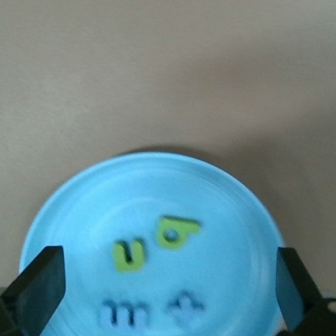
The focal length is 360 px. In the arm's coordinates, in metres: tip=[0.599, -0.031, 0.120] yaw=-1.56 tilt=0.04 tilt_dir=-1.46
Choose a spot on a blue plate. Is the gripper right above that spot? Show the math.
Blue plate: at (154, 183)
Spot straight below the gripper: (174, 198)
Gap right in the picture ≈ -0.016 m
Gap up in the picture ≈ 0.012 m
Picture right, in the arm's axes = (cos(yaw), sin(yaw)) = (cos(-1.56), sin(-1.56)) = (0.011, -1.000)
Picture up, in the arm's axes = (-sin(yaw), cos(yaw)) = (1.000, 0.011)
Move = gap right * picture right + gap up * picture up = -0.016 * (0.011, -1.000) + 0.012 * (1.000, 0.011) = (0.012, 0.016) m
New position = tip + move = (0.599, -0.031) + (0.012, 0.016) = (0.611, -0.015) m
Length of the move = sqrt(0.012^2 + 0.016^2) = 0.02000 m
Lined up (within 0.02 m)? 0.02000 >= 0.02, so no
